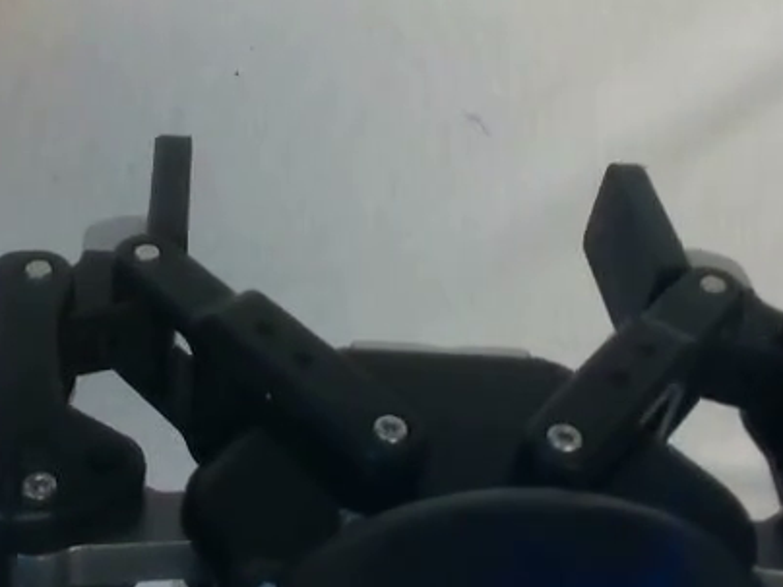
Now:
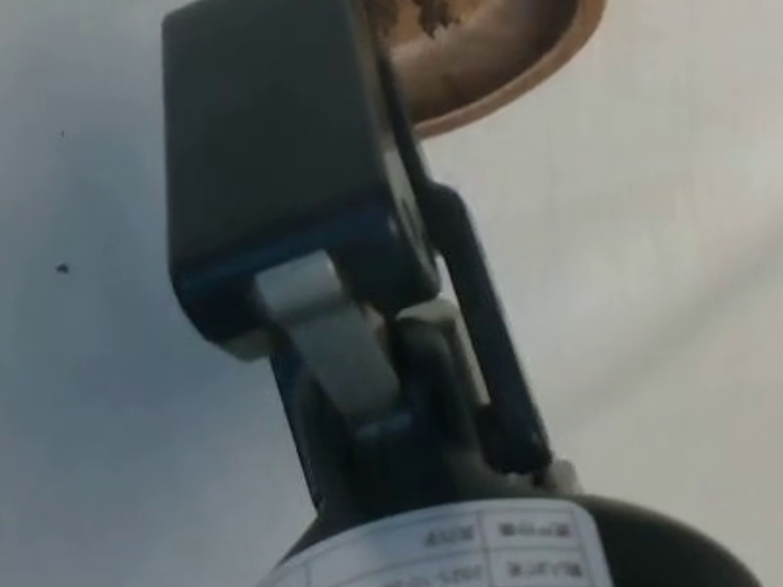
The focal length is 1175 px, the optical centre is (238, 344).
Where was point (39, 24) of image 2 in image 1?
out of view
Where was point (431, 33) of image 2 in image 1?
out of view
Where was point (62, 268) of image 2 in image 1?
out of view
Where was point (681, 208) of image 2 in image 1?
out of view
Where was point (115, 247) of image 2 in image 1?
out of view
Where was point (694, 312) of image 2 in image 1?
out of view
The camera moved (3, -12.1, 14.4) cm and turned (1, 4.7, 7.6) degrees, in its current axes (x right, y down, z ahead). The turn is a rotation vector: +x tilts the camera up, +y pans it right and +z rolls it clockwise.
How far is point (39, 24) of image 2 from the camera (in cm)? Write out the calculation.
Match in image 1: out of view, so can't triangulate
Estimated depth ≈ 26.9 cm
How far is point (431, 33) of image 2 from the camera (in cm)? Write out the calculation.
Match in image 1: out of view, so can't triangulate
Estimated depth ≈ 28.3 cm
